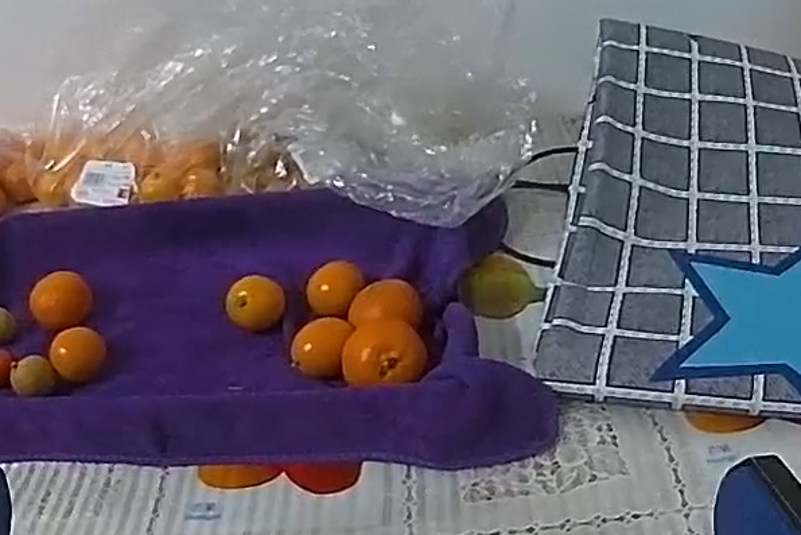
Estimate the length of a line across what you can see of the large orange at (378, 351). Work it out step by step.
Actual size ≈ 4.2 cm
Edges: (342, 354), (426, 349)
Size in pixels = √((426 - 342)² + (354 - 349)²) = 84 px
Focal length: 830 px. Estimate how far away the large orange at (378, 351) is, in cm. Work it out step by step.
Distance from the camera = focal length × actual size / size in pixels = 830 × 4.2 / 84 = 41.5 cm
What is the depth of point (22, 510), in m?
0.383
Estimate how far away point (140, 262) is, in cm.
57.0
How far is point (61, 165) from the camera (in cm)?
67.0
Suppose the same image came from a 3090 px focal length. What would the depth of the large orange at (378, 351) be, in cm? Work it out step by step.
Distance from the camera = focal length × actual size / size in pixels = 3090 × 4.2 / 84 = 154.5 cm
